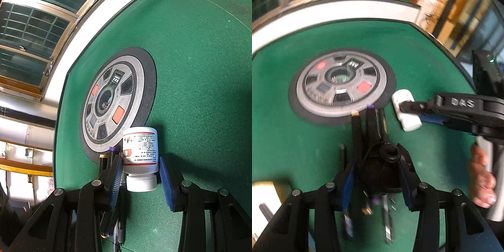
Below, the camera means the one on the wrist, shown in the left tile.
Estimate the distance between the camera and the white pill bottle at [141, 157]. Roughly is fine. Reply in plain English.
Roughly 4 inches.

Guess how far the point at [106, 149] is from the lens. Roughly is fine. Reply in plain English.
The camera is 8 inches from the point at [106, 149].

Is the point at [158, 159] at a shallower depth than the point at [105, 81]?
Yep.

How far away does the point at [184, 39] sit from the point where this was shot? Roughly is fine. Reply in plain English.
The point at [184, 39] sits about 6 inches away.

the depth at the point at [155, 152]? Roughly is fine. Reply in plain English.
5 inches.

